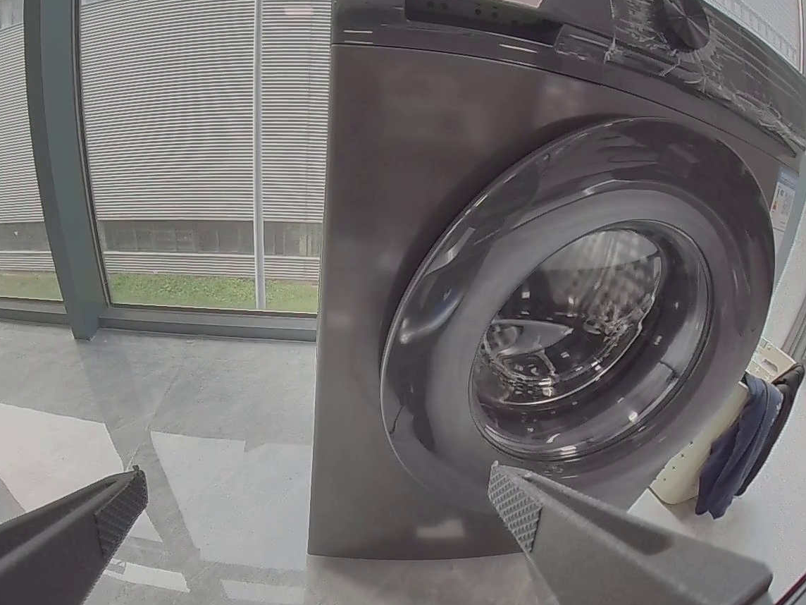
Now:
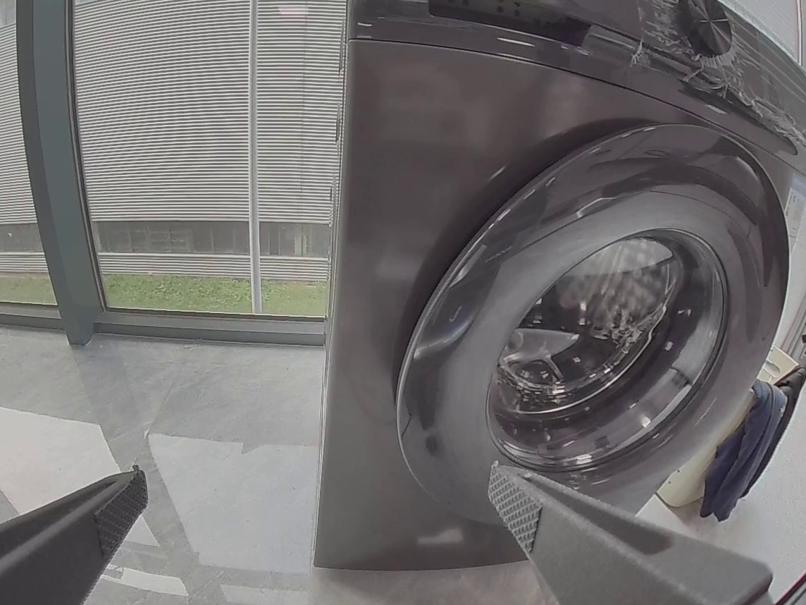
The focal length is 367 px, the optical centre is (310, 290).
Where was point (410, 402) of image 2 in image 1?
[399, 392]
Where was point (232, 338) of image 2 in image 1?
[234, 333]
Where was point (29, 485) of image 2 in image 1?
[31, 477]
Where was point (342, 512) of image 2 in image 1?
[335, 500]
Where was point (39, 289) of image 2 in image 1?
[45, 286]
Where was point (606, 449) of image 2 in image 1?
[592, 441]
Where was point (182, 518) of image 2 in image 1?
[181, 506]
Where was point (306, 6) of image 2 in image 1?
[311, 6]
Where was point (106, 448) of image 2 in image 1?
[109, 440]
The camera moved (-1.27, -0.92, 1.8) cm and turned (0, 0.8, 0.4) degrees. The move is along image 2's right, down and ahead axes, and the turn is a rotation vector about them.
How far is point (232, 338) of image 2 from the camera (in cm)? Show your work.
Same point in image 1: (234, 333)
Lens distortion: small
With the camera's turn undone = (234, 333) rotated by (0, -0.8, -0.4) degrees = (229, 334)
Parallax in y = 334 − 338 = -4 px, too small to triangulate
Depth by eye ≈ 114.1 cm
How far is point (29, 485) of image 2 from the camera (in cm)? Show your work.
Same point in image 1: (31, 477)
Lens distortion: too large to triangulate
Depth by eye ≈ 60.5 cm
